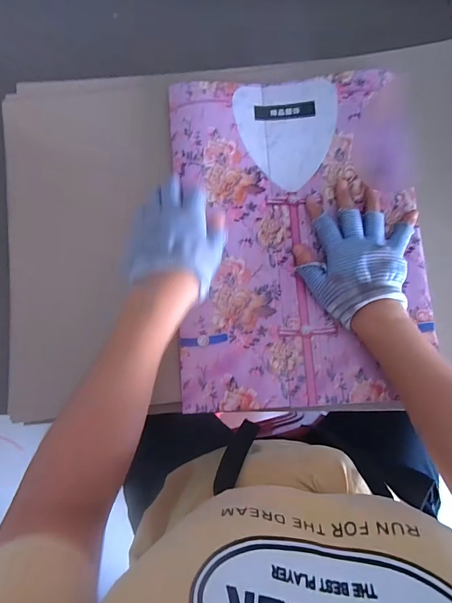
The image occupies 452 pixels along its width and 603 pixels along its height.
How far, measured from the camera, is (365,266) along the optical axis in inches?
13.96

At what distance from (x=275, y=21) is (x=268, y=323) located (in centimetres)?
56.4

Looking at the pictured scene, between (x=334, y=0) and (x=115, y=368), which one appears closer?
(x=115, y=368)

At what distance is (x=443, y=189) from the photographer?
0.463 m

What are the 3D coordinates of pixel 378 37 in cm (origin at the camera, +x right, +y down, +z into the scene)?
(25.1, -43.4, 56.0)

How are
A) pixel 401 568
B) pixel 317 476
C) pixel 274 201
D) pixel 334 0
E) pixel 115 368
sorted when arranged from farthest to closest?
pixel 334 0 > pixel 274 201 > pixel 317 476 > pixel 115 368 > pixel 401 568

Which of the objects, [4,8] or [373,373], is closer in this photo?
[373,373]

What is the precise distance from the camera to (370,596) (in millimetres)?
185

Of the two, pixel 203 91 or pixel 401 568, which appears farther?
pixel 203 91

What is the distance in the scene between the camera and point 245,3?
1.896ft

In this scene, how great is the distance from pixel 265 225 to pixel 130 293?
18.3 centimetres

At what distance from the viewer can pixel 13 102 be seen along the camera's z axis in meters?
0.435

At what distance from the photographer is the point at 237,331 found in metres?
0.376

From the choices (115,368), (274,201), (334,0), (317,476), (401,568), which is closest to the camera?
(401,568)

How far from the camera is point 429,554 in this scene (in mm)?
189

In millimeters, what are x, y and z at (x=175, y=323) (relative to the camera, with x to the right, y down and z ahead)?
(-46, 20, 308)

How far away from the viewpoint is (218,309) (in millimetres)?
378

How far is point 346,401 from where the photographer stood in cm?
36.9

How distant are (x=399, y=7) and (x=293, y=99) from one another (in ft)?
0.946

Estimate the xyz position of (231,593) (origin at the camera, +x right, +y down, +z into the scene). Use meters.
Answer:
(0.003, 0.156, 0.183)

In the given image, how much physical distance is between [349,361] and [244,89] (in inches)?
13.79

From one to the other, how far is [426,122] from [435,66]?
0.212 feet

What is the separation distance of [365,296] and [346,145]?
19.2 centimetres
